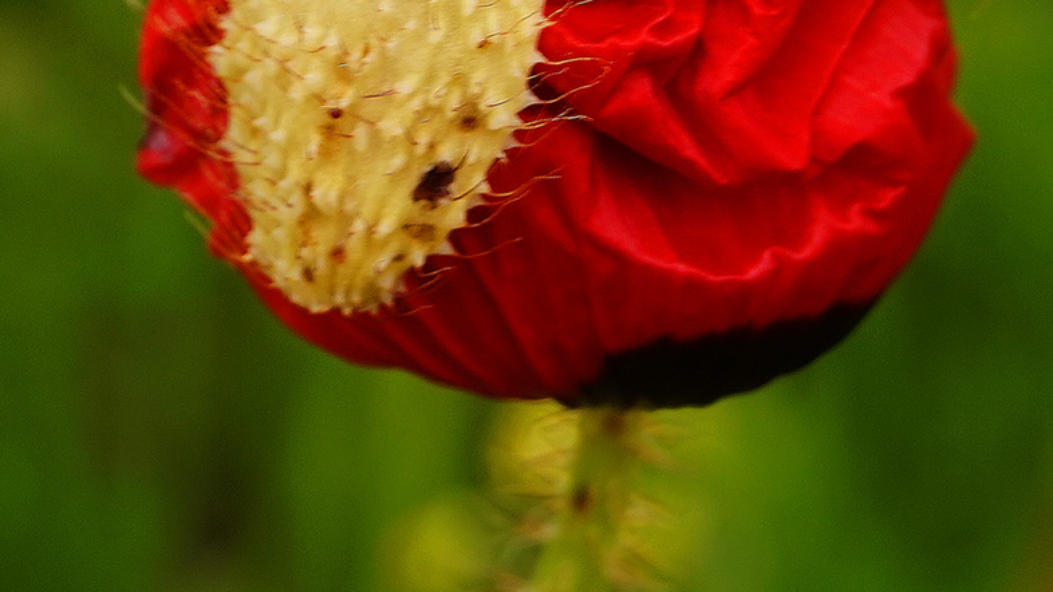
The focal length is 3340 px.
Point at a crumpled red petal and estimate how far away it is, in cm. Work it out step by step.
Position in the image: (642, 123)
Opposite edges: (205, 212), (950, 58)
Span in the image = sqrt((950 - 205)**2 + (212 - 58)**2) = 761 px
True span ~ 2.2 cm
Distance from the camera = focal length * true span / span in the image = 3340 * 2.2 / 761 = 9.7 cm
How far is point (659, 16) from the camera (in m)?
0.094
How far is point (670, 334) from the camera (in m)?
0.094
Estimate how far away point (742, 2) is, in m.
0.096
